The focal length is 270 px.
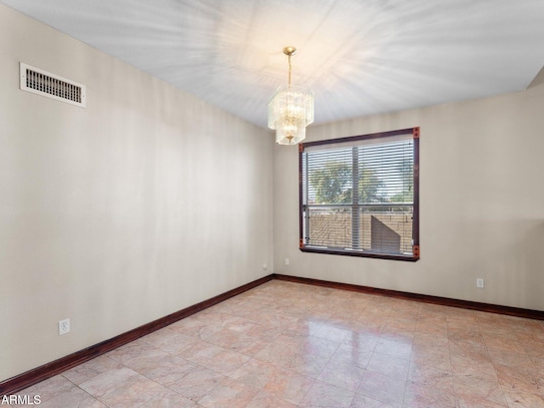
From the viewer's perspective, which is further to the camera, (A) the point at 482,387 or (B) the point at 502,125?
(B) the point at 502,125

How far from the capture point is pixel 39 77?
2.22 meters

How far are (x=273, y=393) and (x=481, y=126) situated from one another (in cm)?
380

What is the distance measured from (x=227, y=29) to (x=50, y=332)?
9.03 feet

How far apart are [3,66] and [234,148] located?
8.16 ft

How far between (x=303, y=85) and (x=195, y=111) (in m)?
1.42

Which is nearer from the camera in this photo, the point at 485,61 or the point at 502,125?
the point at 485,61

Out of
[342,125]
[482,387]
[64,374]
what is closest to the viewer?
[482,387]

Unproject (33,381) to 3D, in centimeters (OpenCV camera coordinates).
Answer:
(-175, 131, 210)

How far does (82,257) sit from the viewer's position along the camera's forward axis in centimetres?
243

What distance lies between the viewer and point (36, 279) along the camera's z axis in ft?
7.10

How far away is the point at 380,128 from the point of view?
3975mm

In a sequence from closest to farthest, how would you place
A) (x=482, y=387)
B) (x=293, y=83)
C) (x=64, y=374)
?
(x=482, y=387) → (x=64, y=374) → (x=293, y=83)

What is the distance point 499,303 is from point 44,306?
4676 millimetres

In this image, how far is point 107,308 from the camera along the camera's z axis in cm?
258

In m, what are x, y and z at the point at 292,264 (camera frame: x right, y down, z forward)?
(0.39, 1.08, 4.76)

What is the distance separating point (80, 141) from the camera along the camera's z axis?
7.99ft

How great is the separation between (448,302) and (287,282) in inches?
95.7

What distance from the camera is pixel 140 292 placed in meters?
2.87

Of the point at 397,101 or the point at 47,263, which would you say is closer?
the point at 47,263

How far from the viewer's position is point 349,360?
2.24 meters

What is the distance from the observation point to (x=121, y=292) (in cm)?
270

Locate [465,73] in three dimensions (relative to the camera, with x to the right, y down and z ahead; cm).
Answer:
(202, -136, 268)
